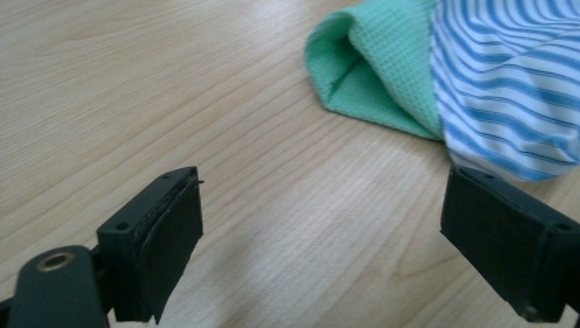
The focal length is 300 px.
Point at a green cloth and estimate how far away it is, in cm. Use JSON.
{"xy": [367, 44], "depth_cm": 13.3}
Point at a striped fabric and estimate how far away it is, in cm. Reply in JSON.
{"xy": [506, 41], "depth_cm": 15.4}
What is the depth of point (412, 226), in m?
0.123
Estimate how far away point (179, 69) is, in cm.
17.7
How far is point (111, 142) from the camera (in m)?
0.152
